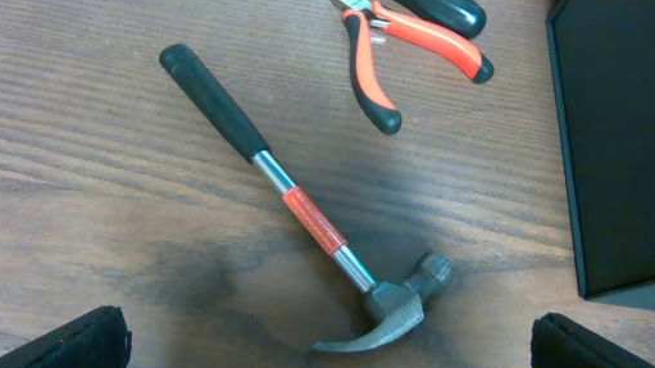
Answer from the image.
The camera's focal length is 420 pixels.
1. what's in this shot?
A claw hammer lies on a wooden surface with orange-and-black-handled pliers above it, a dark boxy object on the right, and black gripper tips at the bottom corners.
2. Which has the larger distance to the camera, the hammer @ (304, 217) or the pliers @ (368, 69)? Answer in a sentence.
The farther one is the pliers.
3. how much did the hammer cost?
Can't tell the price from a photo.
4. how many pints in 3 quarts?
6 pints
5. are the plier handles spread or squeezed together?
The handles are spread apart.
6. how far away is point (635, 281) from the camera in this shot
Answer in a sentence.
The camera is 15.9 cm from point (635, 281).
